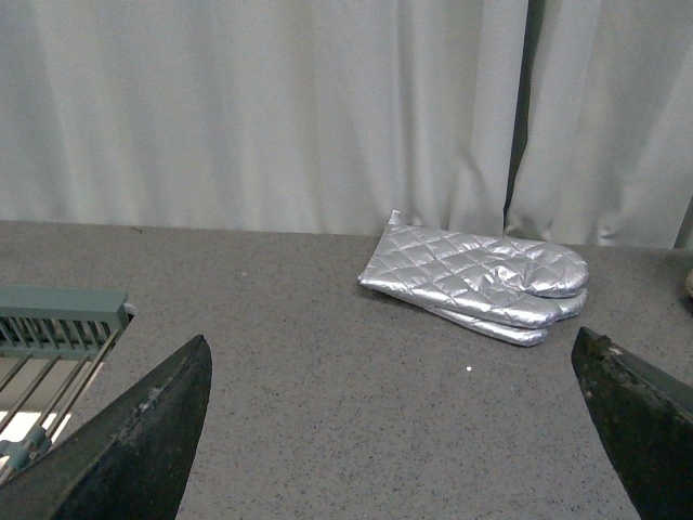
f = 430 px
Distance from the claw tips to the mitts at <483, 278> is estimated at 435 mm.
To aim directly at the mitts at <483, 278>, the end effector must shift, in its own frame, down.
